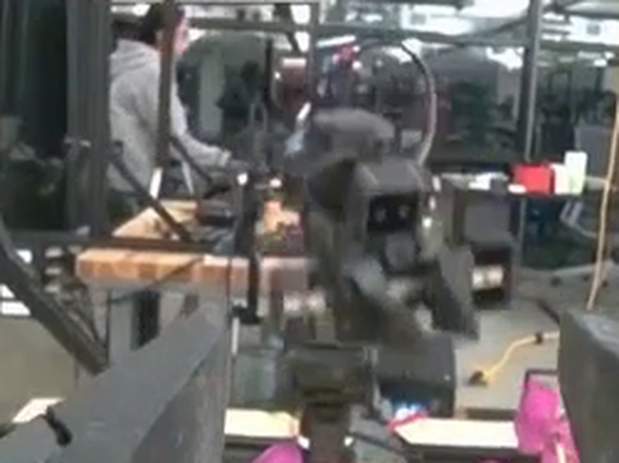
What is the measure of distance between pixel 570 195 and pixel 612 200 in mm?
431

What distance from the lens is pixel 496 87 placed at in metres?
4.974

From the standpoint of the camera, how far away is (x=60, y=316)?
2.625ft

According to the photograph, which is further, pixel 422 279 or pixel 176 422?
pixel 422 279

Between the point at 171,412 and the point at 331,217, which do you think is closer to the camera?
the point at 171,412

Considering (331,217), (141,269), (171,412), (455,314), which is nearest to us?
(171,412)

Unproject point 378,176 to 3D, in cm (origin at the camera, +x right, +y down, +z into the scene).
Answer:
(4.9, -3.9, 56.1)

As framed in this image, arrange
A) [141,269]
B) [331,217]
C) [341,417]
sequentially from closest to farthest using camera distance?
[331,217], [341,417], [141,269]

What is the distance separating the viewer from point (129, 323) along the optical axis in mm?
1872

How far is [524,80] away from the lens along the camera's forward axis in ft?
16.228

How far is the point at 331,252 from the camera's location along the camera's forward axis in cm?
60.9

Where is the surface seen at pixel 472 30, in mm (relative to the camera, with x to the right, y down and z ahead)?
(1021, -1258, 4952)

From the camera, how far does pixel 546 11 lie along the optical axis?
4885mm

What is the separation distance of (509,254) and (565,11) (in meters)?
4.733

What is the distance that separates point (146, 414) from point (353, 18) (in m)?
5.158

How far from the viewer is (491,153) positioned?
5028mm

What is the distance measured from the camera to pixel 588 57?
16.078 ft

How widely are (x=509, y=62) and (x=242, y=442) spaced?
4478 millimetres

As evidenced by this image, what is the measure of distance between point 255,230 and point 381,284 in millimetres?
1441

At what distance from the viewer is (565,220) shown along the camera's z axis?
460.2 cm

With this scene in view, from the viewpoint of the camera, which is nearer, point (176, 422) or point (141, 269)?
point (176, 422)

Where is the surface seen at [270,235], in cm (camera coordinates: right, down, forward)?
(-9.4, 0.8, 196.8)
